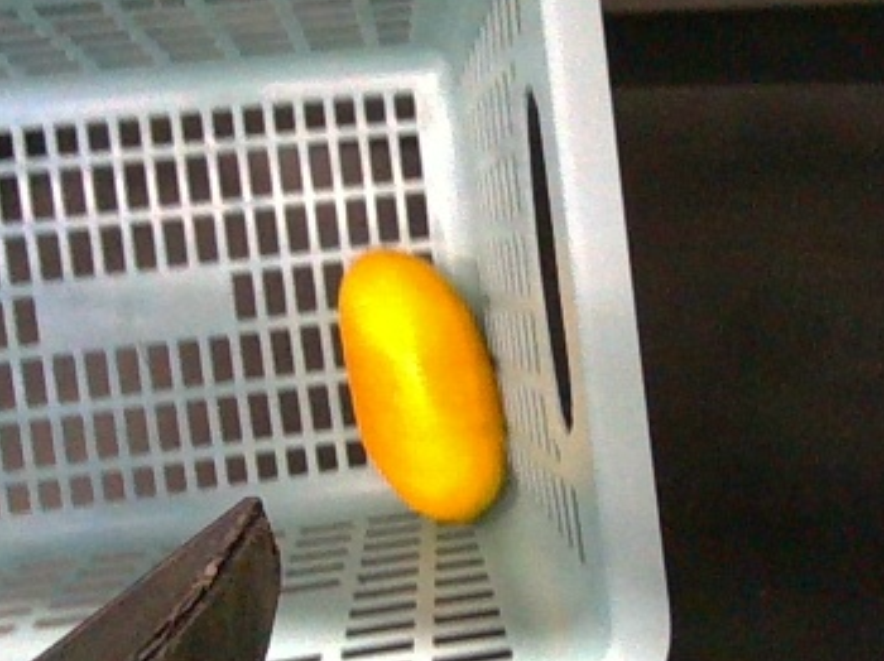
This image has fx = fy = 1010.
> Would a move to the left bring the gripper in line with the basket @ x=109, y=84? (yes/no)
Yes
> How far ahead of the fingertips is the basket, measured along the gripper's pointing direction?
Approximately 34.9 cm
